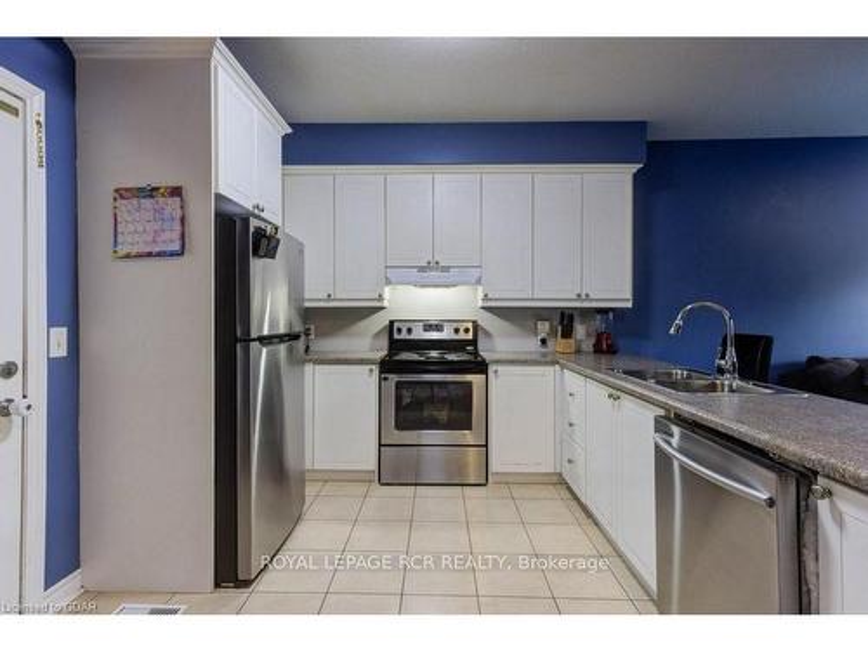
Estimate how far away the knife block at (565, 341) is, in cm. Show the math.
Opposite edges: (561, 330), (561, 354)
Actual span ≈ 18.6 cm
Apparent span = 354 - 330 = 24 px
Focal length ≈ 490 px
Depth = focal length · actual span / apparent span = 490 · 18.6 / 24 = 379.8 cm
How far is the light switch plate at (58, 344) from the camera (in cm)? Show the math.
Opposite edges: (58, 326), (58, 358)
Actual span ≈ 12.7 cm
Apparent span = 358 - 326 = 32 px
Depth = focal length · actual span / apparent span = 490 · 12.7 / 32 = 194.5 cm
